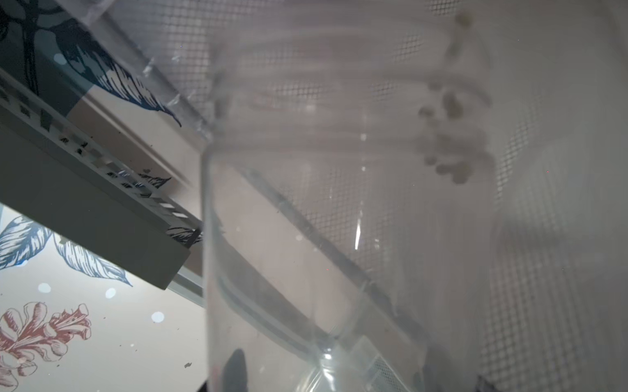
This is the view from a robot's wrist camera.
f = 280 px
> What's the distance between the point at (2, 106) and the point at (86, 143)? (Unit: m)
I'd say 0.041 meters.
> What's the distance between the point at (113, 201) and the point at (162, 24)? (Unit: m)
I'd say 0.140 meters.
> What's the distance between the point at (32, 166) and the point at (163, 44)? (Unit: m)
I'd say 0.131 meters.
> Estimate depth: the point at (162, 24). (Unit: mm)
About 123 millimeters.
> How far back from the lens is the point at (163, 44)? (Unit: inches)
Its depth is about 5.0 inches.
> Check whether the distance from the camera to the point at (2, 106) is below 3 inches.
nope
